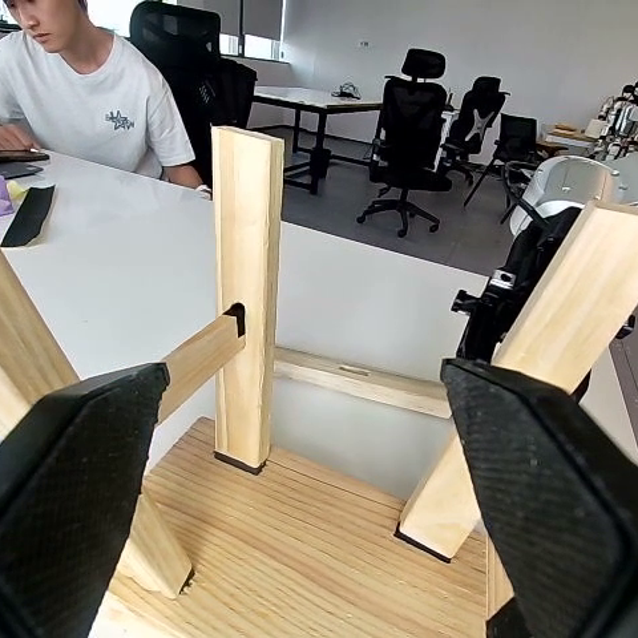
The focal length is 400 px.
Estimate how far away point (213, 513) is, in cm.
25.2
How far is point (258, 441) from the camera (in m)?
0.272
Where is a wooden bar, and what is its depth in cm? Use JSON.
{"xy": [247, 158], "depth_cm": 18.8}
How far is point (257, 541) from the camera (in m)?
0.240
